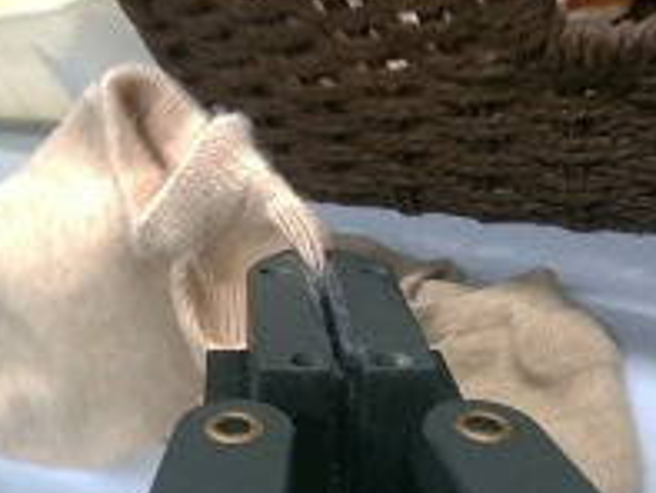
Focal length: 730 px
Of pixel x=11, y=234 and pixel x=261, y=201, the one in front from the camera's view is pixel x=261, y=201.
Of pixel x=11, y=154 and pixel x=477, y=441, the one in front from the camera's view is pixel x=477, y=441.
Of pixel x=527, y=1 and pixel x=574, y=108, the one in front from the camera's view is pixel x=527, y=1.
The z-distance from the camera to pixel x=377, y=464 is 7.9cm.
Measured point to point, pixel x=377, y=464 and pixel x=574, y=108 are 13.8cm apart.
